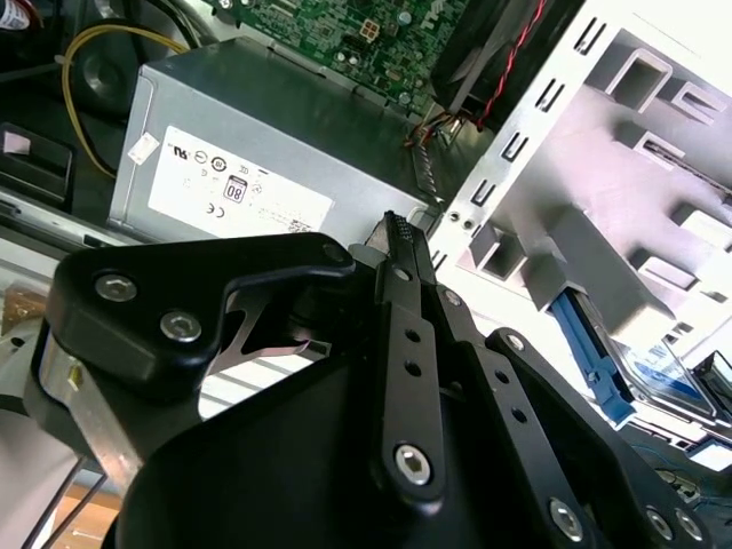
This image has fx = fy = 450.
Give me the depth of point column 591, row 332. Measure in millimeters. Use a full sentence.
Seen from the camera, point column 591, row 332 lies at a depth of 322mm.
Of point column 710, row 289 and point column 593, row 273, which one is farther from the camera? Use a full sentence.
Between point column 593, row 273 and point column 710, row 289, the one lying at greater depth is point column 710, row 289.
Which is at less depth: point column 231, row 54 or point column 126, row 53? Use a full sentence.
When point column 231, row 54 and point column 126, row 53 are compared by distance to the camera, the closer is point column 231, row 54.
